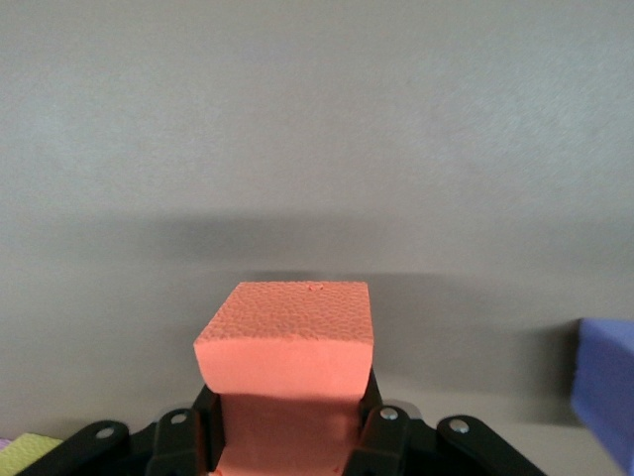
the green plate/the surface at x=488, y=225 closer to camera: not in this picture
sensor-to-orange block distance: 11.6 cm
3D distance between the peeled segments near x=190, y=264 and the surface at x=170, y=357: not visible
